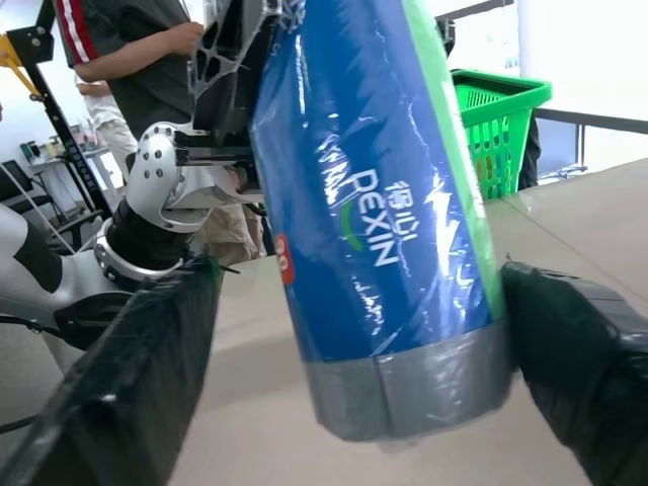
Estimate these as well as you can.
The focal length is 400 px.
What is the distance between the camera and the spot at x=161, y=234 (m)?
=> Around 0.285 meters
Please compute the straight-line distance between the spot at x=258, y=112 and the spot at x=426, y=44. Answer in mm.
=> Around 41 millimeters
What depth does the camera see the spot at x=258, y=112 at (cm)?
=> Around 9.6 centimeters
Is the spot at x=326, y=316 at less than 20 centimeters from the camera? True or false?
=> True
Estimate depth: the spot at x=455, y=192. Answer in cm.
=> Around 8.1 centimeters
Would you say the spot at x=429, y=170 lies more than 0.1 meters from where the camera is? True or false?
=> False
